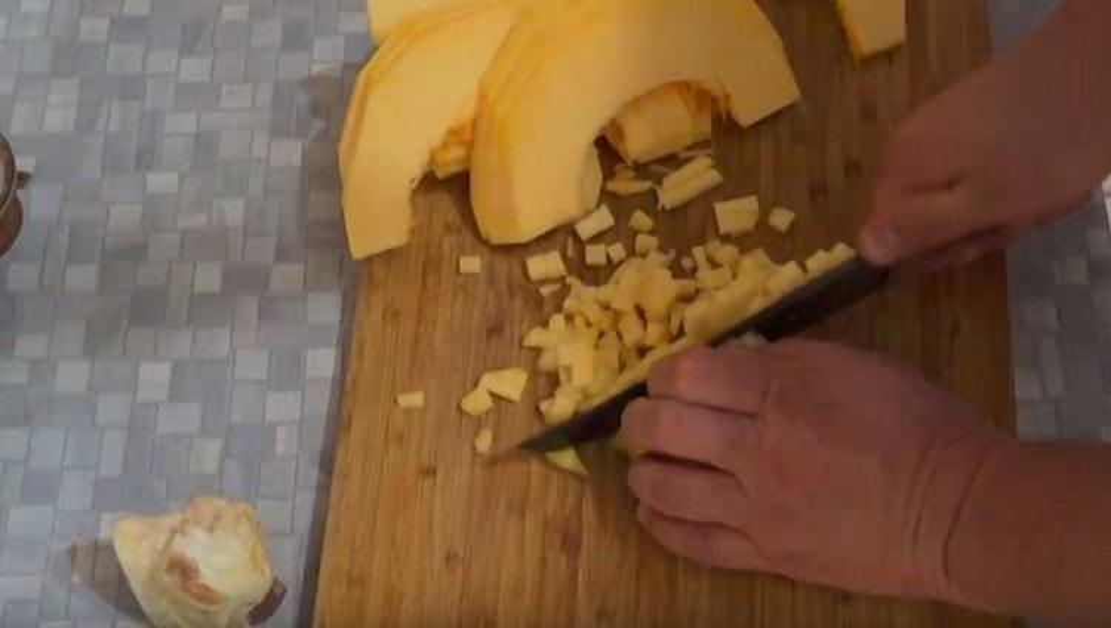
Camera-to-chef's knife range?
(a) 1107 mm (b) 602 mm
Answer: (a)
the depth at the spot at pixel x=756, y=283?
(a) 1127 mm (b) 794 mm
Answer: (a)
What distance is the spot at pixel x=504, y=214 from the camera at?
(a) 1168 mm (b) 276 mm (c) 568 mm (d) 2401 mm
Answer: (a)
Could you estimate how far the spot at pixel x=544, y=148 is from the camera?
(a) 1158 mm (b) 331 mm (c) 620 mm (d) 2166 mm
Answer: (a)
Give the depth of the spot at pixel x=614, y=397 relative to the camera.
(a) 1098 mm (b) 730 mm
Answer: (a)
